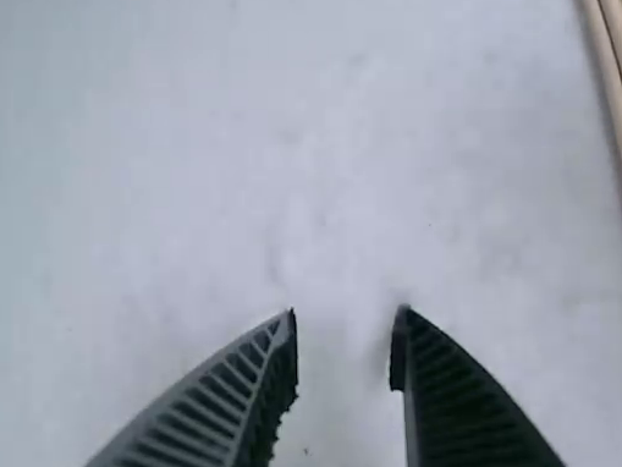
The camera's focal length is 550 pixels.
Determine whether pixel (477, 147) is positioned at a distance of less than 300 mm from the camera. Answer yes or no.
yes

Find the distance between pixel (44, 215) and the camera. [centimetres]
22 cm

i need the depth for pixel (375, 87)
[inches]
8 in

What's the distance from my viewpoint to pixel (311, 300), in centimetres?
17 cm

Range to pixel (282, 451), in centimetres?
16 cm

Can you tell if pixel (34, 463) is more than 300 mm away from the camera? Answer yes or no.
no

